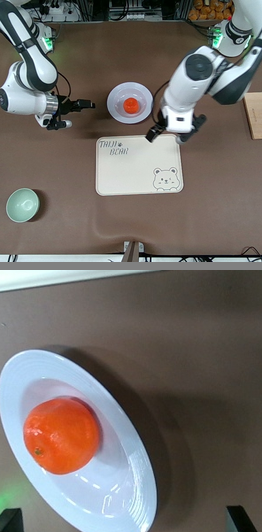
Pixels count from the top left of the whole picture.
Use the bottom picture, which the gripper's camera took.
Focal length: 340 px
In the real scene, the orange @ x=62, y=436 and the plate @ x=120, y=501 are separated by 95 millimeters, point to point.
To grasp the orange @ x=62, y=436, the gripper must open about 71 millimeters.
